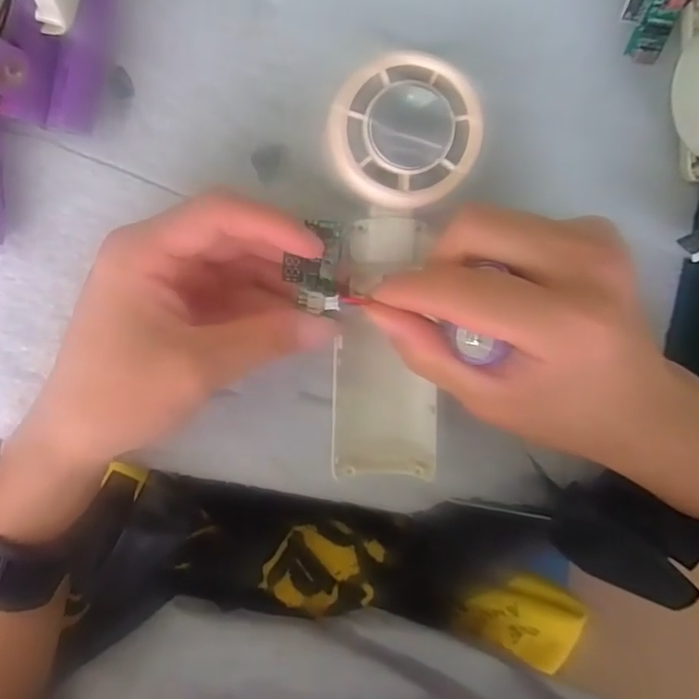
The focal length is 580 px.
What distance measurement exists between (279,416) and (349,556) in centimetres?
11.2

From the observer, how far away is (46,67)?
0.211 meters

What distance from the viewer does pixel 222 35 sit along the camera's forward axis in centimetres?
23.6

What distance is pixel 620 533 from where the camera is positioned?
0.887 ft

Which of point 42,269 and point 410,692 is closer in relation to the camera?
point 42,269

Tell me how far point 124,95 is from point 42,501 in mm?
171

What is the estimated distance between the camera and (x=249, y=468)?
26.9cm

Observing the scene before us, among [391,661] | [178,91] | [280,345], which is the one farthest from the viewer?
[391,661]

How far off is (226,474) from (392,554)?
12.8cm

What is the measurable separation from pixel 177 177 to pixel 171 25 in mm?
65

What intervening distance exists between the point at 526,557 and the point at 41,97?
0.347 m

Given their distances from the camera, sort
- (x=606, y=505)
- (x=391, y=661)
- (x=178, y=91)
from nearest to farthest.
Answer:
(x=178, y=91), (x=606, y=505), (x=391, y=661)

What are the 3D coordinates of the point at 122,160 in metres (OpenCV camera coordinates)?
(-0.100, -0.083, 0.239)

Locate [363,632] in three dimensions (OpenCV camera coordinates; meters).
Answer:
(0.005, 0.142, 0.318)

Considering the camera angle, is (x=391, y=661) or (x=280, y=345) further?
(x=391, y=661)

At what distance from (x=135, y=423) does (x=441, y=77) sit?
6.51 inches

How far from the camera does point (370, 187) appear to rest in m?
0.208

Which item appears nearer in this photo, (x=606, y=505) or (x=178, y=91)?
(x=178, y=91)

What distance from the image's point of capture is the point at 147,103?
237mm

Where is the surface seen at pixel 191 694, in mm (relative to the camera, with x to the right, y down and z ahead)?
(-71, 151, 271)

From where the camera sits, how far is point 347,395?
0.246 meters

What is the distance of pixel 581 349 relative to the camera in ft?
0.618

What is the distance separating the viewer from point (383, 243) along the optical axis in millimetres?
232
